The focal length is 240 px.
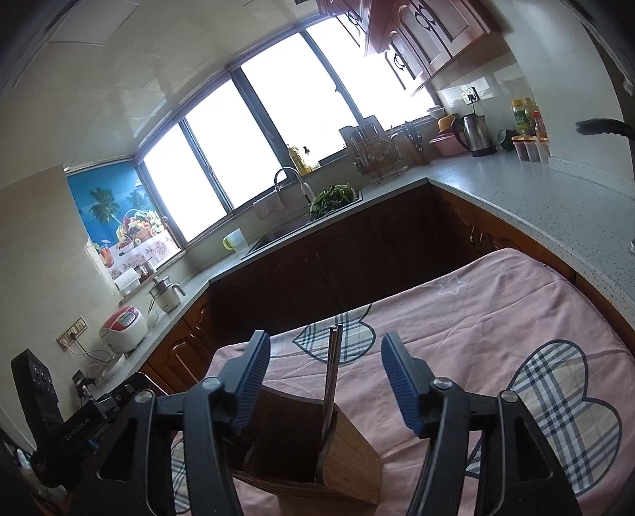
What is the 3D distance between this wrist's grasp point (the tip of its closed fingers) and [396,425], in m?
0.21

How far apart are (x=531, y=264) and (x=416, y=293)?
24.1 cm

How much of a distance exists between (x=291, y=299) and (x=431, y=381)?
1390mm

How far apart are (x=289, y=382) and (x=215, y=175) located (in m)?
2.03

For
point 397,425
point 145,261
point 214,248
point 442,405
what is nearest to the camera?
point 442,405

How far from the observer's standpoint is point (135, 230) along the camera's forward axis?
1.67 meters

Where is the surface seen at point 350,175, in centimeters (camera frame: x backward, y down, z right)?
(-157.2, -66.0, 19.0)

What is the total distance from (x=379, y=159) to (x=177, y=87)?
172.2 centimetres

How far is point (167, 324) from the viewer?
3.512 ft

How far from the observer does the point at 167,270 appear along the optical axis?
182.4 centimetres

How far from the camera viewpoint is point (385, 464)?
0.687 ft

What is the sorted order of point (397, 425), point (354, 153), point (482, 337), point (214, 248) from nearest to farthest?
point (397, 425) < point (482, 337) < point (354, 153) < point (214, 248)

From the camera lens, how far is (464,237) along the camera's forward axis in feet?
2.78

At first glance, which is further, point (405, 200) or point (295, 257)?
point (295, 257)

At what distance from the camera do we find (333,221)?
1202 mm

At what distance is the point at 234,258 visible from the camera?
1.64 m

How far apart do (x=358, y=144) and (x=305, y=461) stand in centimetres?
151.4

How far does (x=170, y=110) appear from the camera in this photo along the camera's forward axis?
155.7 centimetres

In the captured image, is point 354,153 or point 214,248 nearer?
point 354,153

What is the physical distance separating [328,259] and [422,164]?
2.745 feet

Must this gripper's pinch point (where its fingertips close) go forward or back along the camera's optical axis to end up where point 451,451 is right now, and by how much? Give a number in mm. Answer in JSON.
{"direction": "back", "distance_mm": 84}

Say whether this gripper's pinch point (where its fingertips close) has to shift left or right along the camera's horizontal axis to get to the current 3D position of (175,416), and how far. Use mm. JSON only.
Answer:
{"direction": "left", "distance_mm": 51}

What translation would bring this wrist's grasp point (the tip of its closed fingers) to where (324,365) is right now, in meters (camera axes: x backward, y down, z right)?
(-0.281, 0.128, 0.001)

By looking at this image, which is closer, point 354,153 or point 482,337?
point 482,337

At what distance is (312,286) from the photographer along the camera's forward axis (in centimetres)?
138.8

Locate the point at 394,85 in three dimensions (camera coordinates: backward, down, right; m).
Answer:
(-1.375, -1.391, 0.536)

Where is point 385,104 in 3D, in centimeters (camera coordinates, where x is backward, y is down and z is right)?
(-147.5, -126.1, 47.0)
